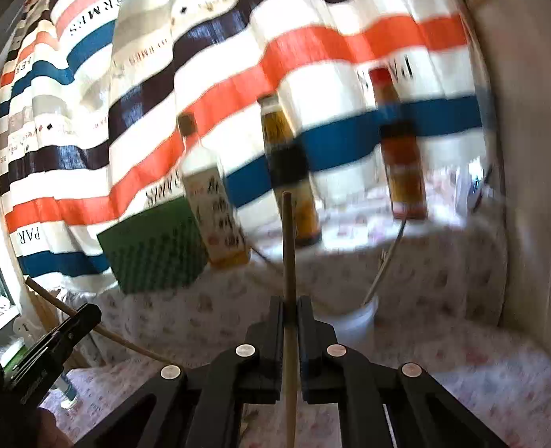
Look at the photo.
[request] Depth to the spot at pixel column 244, row 389, please.
[reply] 2.5 in
[request] Depth to the spot at pixel column 377, row 153, please.
[reply] 13.2 in
[request] Depth to the spot at pixel column 426, row 58, please.
[reply] 9.4 in
